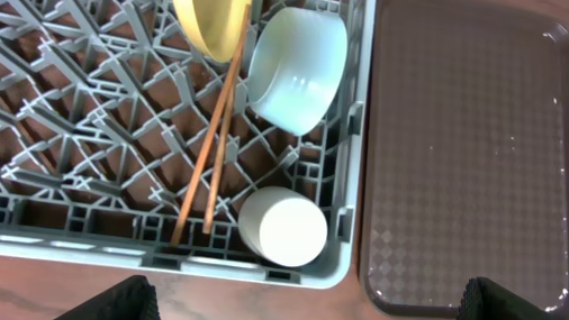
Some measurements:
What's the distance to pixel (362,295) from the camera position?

0.397 m.

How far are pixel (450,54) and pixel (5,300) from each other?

0.562 m.

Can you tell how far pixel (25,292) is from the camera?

0.353 m.

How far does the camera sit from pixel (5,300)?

0.349 m.

